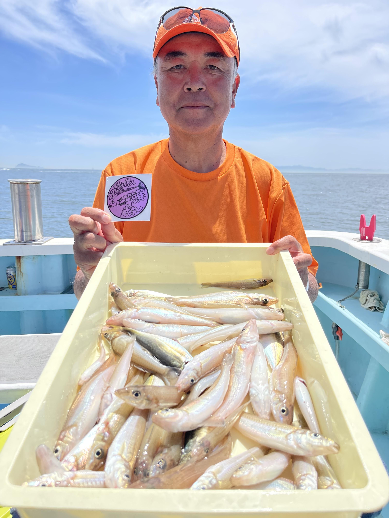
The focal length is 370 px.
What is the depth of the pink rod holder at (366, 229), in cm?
128.7
